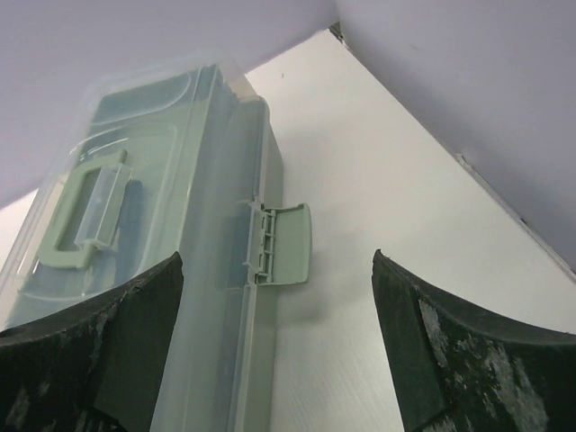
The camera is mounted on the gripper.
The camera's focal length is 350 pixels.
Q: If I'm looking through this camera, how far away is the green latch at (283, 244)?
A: 36.6 cm
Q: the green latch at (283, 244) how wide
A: 5.1 cm
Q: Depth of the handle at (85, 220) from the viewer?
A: 30.8 cm
